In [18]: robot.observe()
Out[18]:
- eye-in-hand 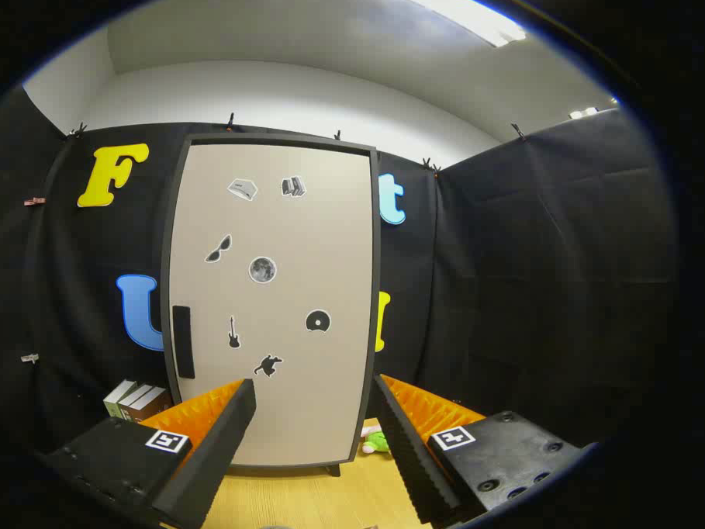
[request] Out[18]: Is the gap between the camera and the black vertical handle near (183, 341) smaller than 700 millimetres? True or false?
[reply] true
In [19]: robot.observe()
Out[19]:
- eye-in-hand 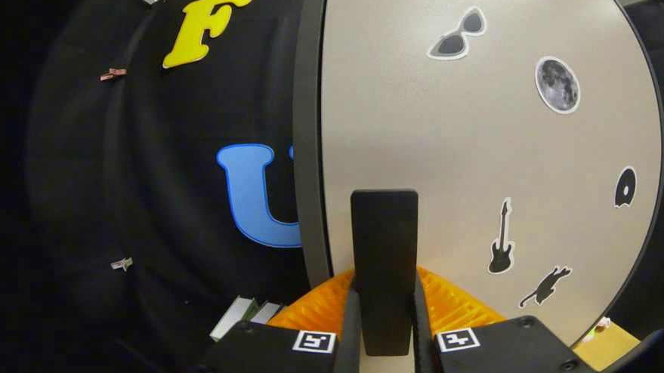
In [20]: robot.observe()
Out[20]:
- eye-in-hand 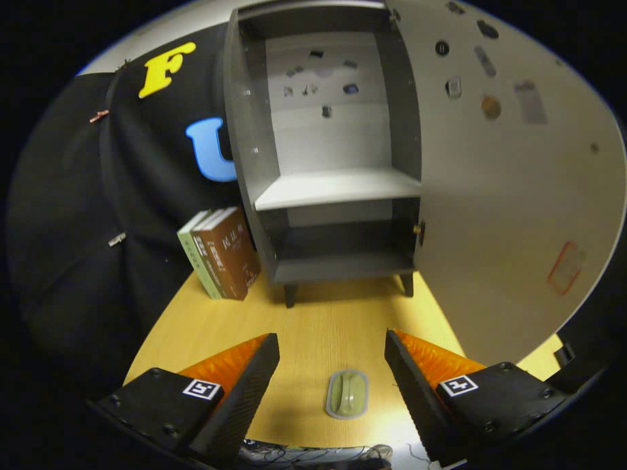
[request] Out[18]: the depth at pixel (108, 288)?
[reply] 600 millimetres
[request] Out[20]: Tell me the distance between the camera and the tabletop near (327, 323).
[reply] 491 millimetres
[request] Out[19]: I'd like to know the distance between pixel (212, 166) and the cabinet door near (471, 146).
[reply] 635 millimetres
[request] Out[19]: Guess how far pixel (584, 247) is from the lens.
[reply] 124 millimetres
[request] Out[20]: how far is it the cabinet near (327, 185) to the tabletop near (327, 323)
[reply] 365 millimetres
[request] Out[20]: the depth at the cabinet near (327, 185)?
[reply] 482 millimetres
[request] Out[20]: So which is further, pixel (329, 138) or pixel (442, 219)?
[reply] pixel (329, 138)
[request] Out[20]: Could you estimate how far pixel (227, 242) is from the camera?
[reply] 569 millimetres
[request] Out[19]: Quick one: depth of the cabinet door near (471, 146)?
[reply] 125 millimetres
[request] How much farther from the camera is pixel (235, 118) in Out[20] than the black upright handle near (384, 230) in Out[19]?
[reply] 222 millimetres
